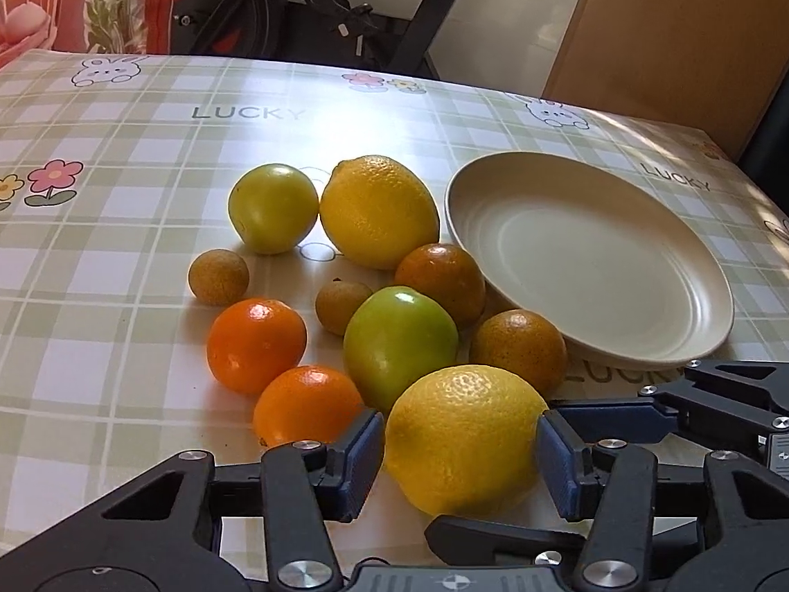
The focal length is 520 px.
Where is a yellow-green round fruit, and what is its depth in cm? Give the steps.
Position in the image: (272, 207)
Edge pixels: (241, 239), (306, 174)
Size in pixels = sqrt((306 - 241)**2 + (239 - 174)**2) = 92 px
Real size ~ 4.6 cm
Depth = focal length * real size / size in pixels = 520 * 4.6 / 92 = 26.0 cm
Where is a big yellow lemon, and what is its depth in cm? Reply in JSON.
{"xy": [465, 441], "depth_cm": 14.8}
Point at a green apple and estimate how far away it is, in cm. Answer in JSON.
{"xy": [399, 348], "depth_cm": 19.4}
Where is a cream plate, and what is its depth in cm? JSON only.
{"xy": [669, 275], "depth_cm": 33.9}
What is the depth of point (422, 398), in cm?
15.9
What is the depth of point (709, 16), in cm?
57.0
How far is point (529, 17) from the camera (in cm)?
127.7
